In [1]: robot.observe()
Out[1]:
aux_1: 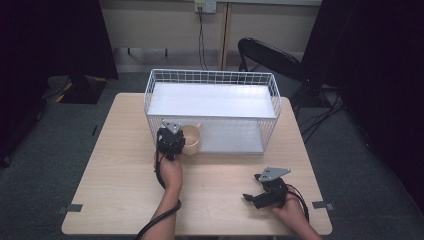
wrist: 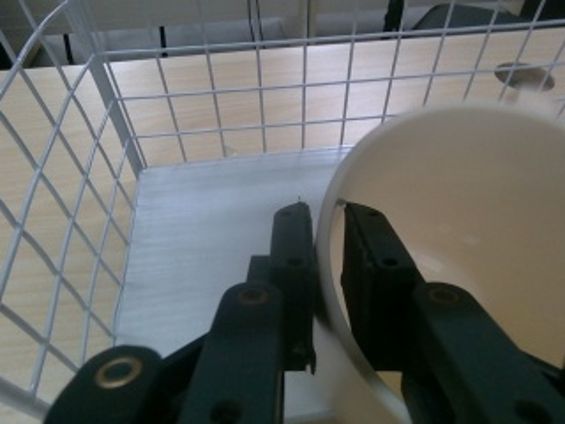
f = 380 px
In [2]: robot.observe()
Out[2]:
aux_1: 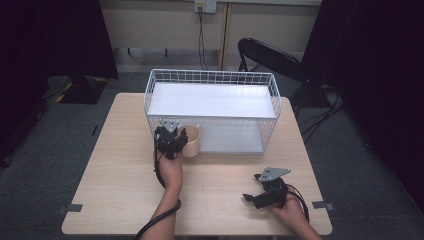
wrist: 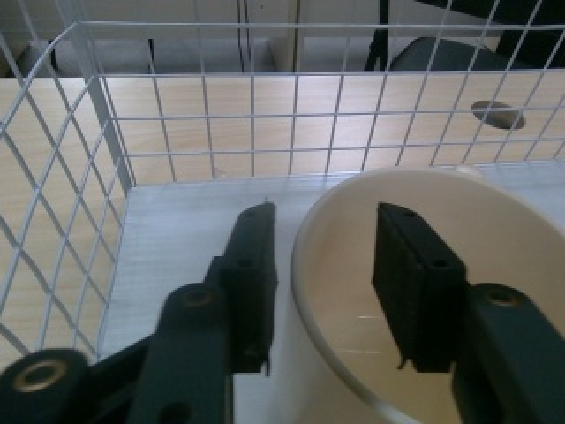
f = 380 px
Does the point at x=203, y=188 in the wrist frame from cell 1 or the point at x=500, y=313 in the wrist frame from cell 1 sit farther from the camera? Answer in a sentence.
That would be the point at x=203, y=188 in the wrist frame from cell 1.
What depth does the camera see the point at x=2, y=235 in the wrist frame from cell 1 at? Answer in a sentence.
The camera is 22.5 centimetres from the point at x=2, y=235 in the wrist frame from cell 1.
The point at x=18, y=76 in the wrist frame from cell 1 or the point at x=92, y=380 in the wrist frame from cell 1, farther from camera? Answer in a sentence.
The point at x=18, y=76 in the wrist frame from cell 1 sits farther back.
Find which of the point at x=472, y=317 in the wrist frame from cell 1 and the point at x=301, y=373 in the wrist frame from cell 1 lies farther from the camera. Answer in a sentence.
I'd go with the point at x=301, y=373 in the wrist frame from cell 1.
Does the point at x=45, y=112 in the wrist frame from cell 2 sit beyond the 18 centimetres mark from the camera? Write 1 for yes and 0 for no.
1
